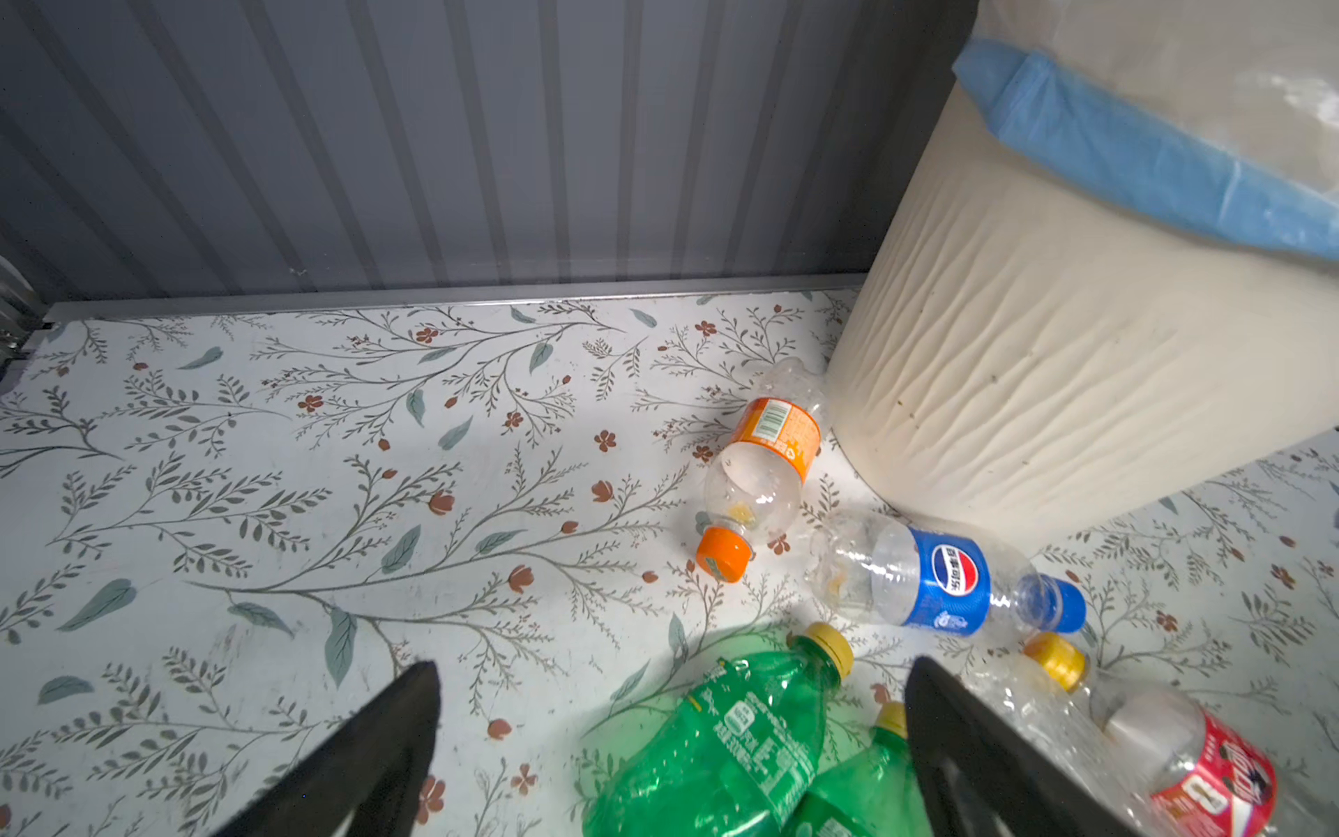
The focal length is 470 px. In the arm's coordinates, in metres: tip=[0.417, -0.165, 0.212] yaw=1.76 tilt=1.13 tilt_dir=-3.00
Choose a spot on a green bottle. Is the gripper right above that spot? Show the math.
Green bottle: pixel (722, 774)
Where the gripper would land: (628, 759)
Offset right in the image: about 0.043 m
Offset up in the image: about -0.005 m
Image right, in the arm's axes = (cos(yaw), sin(yaw)) = (cos(1.76), sin(1.76)) = (-0.188, 0.982)
Image up, in the arm's axes = (-sin(yaw), cos(yaw)) = (-0.982, -0.188)
Move = offset right * image right + offset up * image up = 0.043 * (-0.188, 0.982) + (-0.005) * (-0.982, -0.188) = (-0.003, 0.043) m
Goal = tip + move = (0.417, -0.165) + (-0.003, 0.043) = (0.414, -0.122) m
Distance to move = sqrt((-0.003)^2 + 0.043^2) = 0.043 m
Lined up (within 0.02 m)? 0.043 >= 0.02, so no
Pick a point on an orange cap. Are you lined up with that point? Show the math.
Orange cap: pixel (722, 550)
Where the gripper would land: (628, 759)
Offset right in the image: about 0.049 m
Offset up in the image: about 0.093 m
Image right, in the arm's axes = (cos(yaw), sin(yaw)) = (cos(1.76), sin(1.76)) = (-0.188, 0.982)
Image up, in the arm's axes = (-sin(yaw), cos(yaw)) = (-0.982, -0.188)
Move = offset right * image right + offset up * image up = 0.049 * (-0.188, 0.982) + 0.093 * (-0.982, -0.188) = (-0.101, 0.031) m
Goal = tip + move = (0.417, -0.165) + (-0.101, 0.031) = (0.316, -0.134) m
Distance to move = sqrt((-0.101)^2 + 0.031^2) = 0.106 m
Lined up (within 0.02 m)? 0.106 >= 0.02, so no
